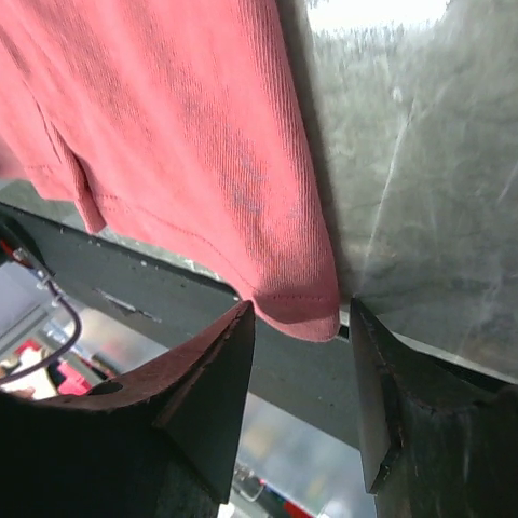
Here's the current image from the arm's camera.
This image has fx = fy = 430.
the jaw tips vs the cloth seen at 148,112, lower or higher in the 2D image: Lower
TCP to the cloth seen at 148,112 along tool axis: 1.3 inches
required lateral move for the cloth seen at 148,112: Left
